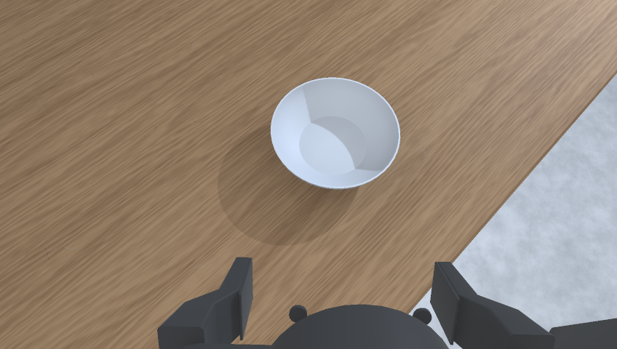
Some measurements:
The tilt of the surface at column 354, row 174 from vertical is 54°.
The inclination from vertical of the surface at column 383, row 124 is 42°.
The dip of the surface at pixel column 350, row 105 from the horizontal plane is 41°.
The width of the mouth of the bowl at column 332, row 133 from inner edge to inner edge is 8.5 cm.
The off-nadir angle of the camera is 26°.
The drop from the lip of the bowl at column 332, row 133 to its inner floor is 2.1 cm.
